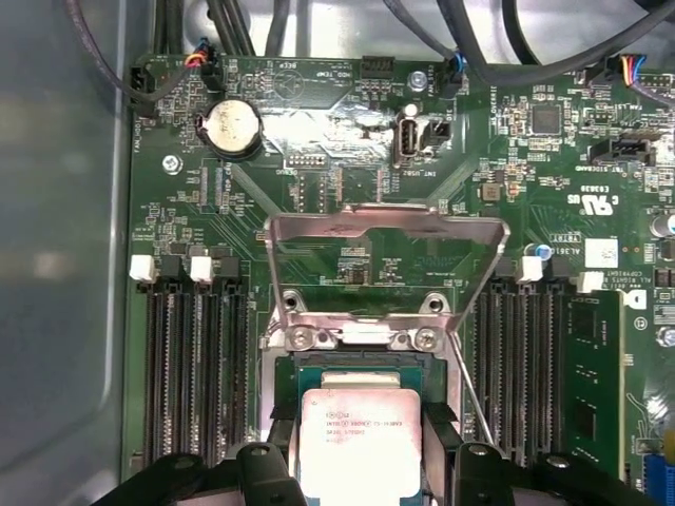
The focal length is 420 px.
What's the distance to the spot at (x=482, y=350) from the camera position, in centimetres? 16.1
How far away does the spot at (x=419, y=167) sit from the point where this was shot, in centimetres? 16.5
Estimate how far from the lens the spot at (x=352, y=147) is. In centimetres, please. 16.4
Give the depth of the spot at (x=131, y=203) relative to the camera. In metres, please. 0.161
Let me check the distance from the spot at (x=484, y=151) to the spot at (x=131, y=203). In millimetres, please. 140
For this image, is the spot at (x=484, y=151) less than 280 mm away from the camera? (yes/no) Yes.
